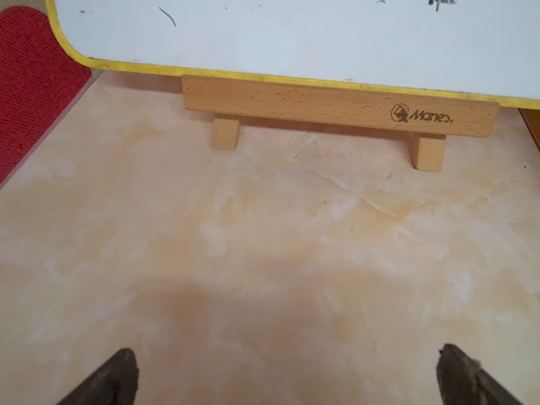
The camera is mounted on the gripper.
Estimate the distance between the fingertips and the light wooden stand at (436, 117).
15.6 centimeters
